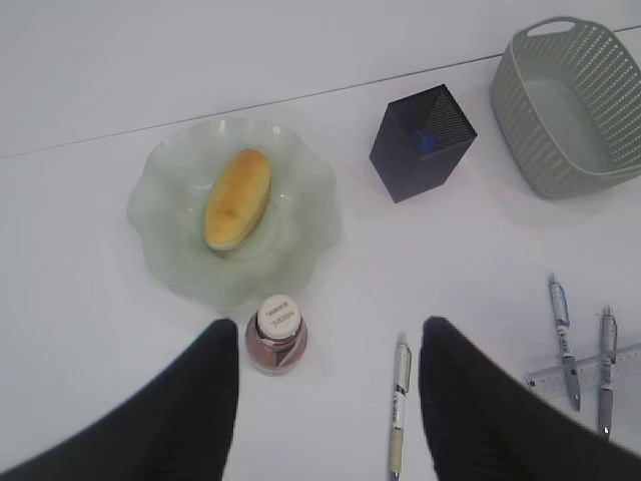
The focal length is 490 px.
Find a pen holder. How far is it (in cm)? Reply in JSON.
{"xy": [426, 134], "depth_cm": 58.0}
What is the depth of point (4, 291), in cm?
51.0
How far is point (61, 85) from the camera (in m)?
0.612
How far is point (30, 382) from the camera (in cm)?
48.0
